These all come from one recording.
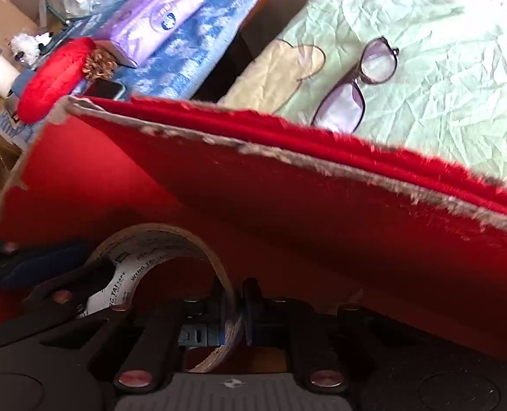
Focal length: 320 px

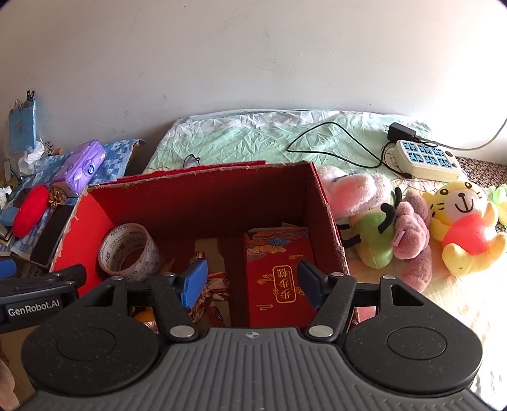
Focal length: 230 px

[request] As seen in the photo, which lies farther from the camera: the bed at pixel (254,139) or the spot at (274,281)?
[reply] The bed at pixel (254,139) lies farther out.
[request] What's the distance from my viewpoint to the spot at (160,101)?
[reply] Its depth is about 60.3 cm.
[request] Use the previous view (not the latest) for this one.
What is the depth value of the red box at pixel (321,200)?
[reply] Estimated at 10.1 cm.
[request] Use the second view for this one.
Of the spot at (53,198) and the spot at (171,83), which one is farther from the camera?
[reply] I'd go with the spot at (171,83).
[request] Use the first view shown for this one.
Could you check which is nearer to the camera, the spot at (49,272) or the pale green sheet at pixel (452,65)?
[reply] Closer: the spot at (49,272)
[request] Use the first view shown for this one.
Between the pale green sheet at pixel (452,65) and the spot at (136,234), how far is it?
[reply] ~28.0 cm
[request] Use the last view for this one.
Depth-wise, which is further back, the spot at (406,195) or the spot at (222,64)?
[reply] That would be the spot at (222,64).
